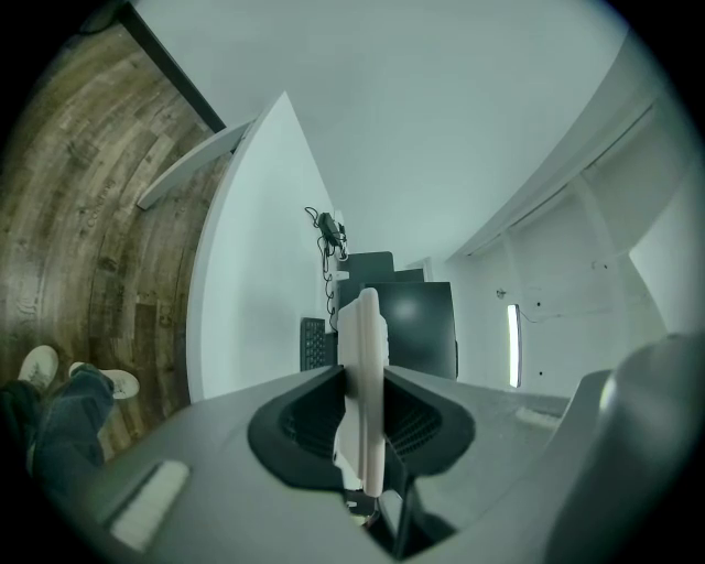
The monitor @ x=419, y=325 is it farther from camera than pixel x=500, y=260? -> no
Pixel x=286, y=271 is it farther from camera than pixel x=462, y=329? -> no
Pixel x=443, y=232 is it farther from camera than pixel x=362, y=207? -> yes
Pixel x=212, y=380 is it farther from camera than pixel x=246, y=314? -> no
dist the monitor @ x=419, y=325 to pixel x=246, y=314? -> 45.7 cm
Please determine how far apart pixel x=286, y=271 and pixel x=500, y=260 are. -> 346.5 cm
Could you work out the distance between pixel x=462, y=329 and pixel x=443, y=232? -> 188.3 cm
Give the 3D distance separating pixel x=362, y=207 and pixel x=212, y=380. -> 155.0 cm
